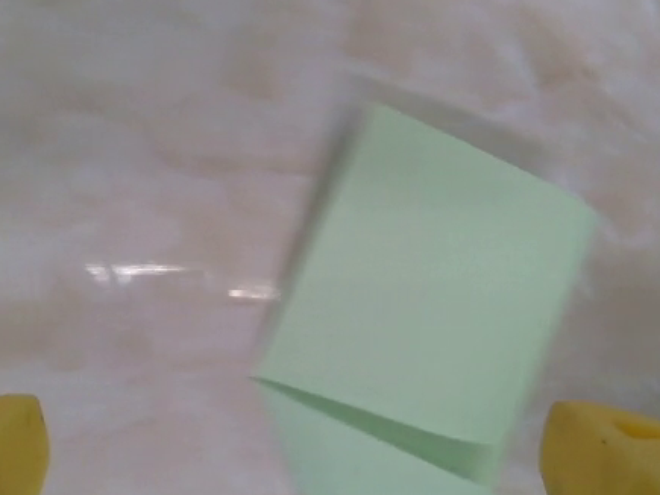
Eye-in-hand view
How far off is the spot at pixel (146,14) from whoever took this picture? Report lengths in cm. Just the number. 17.4
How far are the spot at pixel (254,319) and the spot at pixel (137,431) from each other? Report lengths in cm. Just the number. 4.9
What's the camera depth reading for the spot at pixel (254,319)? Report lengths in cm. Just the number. 19.4
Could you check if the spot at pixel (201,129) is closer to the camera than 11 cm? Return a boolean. false
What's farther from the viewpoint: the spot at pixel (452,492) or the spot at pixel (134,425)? spot at pixel (452,492)
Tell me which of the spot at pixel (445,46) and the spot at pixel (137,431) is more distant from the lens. spot at pixel (445,46)
